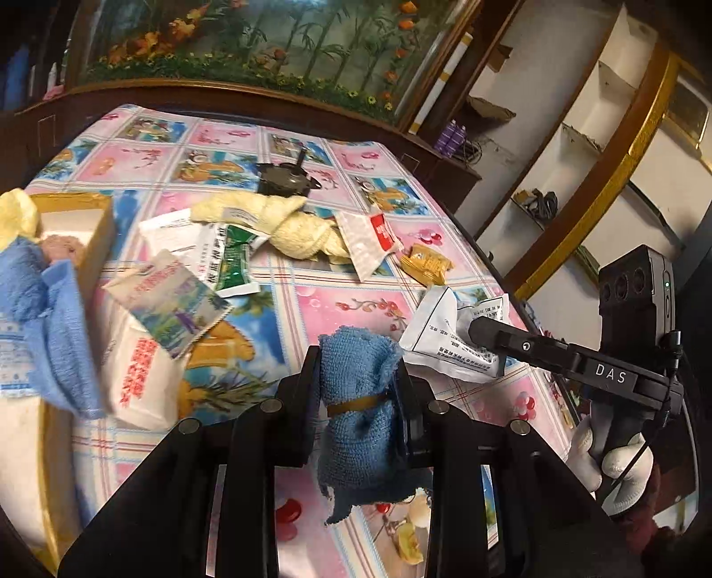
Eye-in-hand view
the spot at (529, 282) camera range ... 118.2 cm
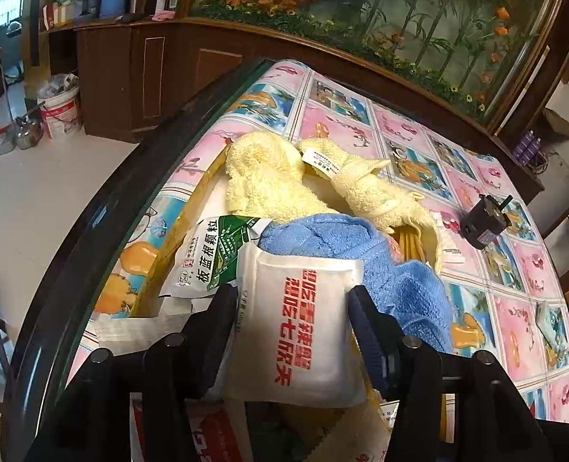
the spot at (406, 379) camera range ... 6.2 cm
